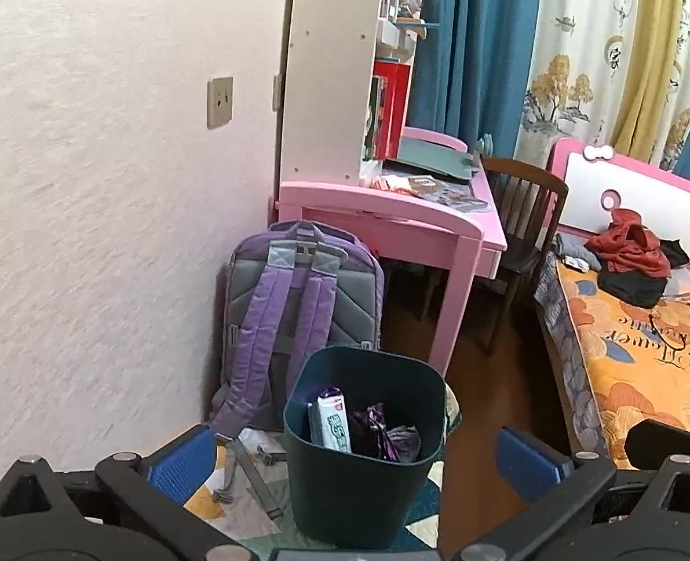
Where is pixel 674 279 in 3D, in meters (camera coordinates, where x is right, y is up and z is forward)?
(1.553, 0.051, 1.626)

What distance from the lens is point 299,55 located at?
88.1 centimetres

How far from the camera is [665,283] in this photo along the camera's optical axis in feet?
5.044

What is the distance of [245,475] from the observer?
2.496ft

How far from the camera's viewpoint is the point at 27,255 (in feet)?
1.166

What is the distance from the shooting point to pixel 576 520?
62mm

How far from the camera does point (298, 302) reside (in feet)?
2.582

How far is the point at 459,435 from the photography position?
1.372 meters

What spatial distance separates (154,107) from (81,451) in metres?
0.468

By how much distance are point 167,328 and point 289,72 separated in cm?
61.8

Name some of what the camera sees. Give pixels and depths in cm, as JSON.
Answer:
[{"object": "pink desk", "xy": [419, 217], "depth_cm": 96.0}, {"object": "dark wooden chair", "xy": [526, 211], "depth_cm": 187.4}, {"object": "purple backpack", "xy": [292, 310], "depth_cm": 78.9}, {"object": "crumpled purple wrapper", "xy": [382, 432], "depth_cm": 63.4}, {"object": "pale wall", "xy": [72, 200], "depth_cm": 40.9}, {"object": "dark teal bin", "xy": [364, 478], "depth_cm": 51.8}]

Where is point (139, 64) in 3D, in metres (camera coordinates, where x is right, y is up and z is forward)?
(-0.259, 0.281, 0.458)

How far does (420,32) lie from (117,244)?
1213 millimetres

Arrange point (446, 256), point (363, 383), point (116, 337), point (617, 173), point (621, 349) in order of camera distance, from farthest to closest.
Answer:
point (617, 173) → point (621, 349) → point (446, 256) → point (363, 383) → point (116, 337)

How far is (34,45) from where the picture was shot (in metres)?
0.290

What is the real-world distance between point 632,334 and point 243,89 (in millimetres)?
1442

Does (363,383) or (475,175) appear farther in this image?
(475,175)

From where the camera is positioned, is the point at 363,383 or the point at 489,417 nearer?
the point at 363,383
